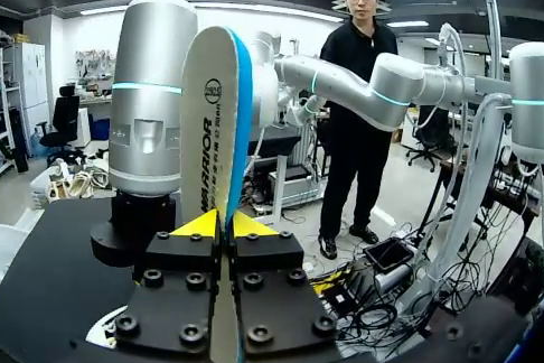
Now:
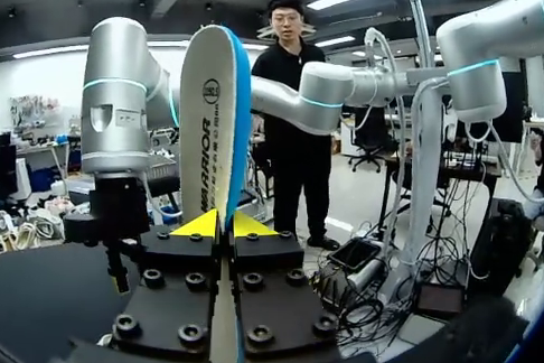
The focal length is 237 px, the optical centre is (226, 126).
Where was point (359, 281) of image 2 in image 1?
[384, 283]
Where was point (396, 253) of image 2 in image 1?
[426, 264]
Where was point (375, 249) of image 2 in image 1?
[409, 254]
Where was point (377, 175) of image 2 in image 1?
[430, 175]
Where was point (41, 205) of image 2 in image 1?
[100, 155]
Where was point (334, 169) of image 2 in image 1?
[390, 159]
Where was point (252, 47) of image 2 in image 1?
[326, 18]
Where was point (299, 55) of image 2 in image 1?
[372, 37]
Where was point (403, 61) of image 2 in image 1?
[474, 57]
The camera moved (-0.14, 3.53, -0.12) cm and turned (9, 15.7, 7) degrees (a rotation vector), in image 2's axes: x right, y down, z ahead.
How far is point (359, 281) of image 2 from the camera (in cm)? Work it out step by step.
Match in image 1: (384, 283)
Lens distortion: too large to triangulate
Depth ≈ 79.9 cm
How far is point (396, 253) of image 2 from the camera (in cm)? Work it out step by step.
Match in image 1: (426, 264)
Lens distortion: too large to triangulate
Depth ≈ 86.3 cm
